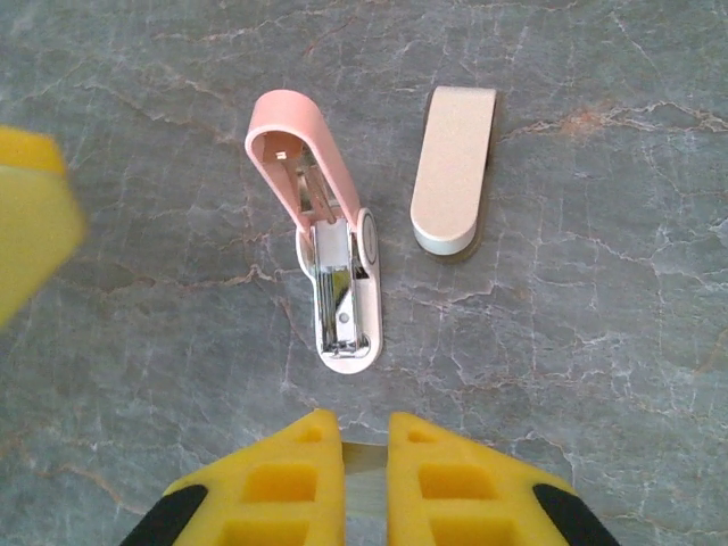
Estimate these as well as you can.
### 0.9 cm wide hole, the small tan rounded cap at (453,171) pass or not
[1] No [2] Yes
[1]

### Please determine how far apart the stapler at (339,284) and the small tan rounded cap at (453,171) are.
[1] 6.4 cm [2] 4.5 cm [3] 3.1 cm
[1]

### At what distance from the camera does the stapler at (339,284) appear?
[1] 39.1 cm [2] 17.9 cm [3] 85.3 cm [4] 8.2 cm
[2]

### length the small tan rounded cap at (453,171) please
[1] 6.0 cm [2] 3.2 cm
[1]

